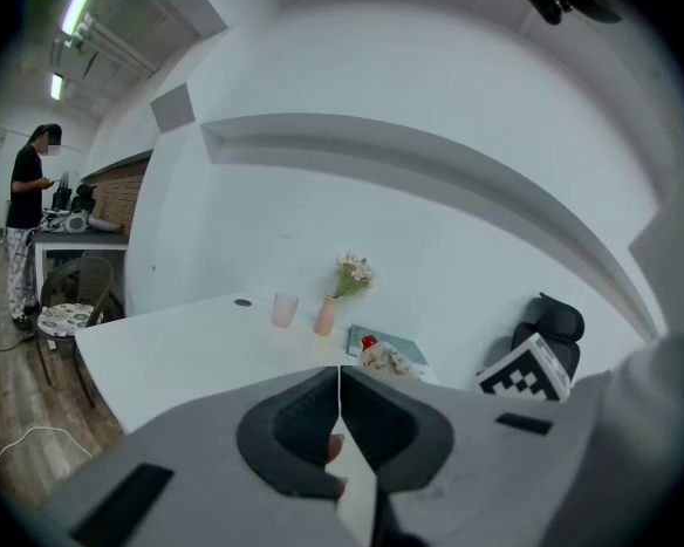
- 3D dist the spot at pixel (337, 129) to the spot at pixel (217, 339): 77 cm
- 3D dist the spot at pixel (279, 223) to the spot at pixel (351, 145): 43 cm
- 3D dist the spot at pixel (472, 309) to the spot at pixel (385, 294): 35 cm
- lens-to-spot at pixel (285, 157) distance: 66 cm
- the spot at pixel (472, 309) camera depth: 59 cm
- depth of the spot at pixel (351, 145): 62 cm
- lens-to-spot at pixel (217, 339) distance: 35 cm
- the spot at pixel (337, 129) camera range: 55 cm
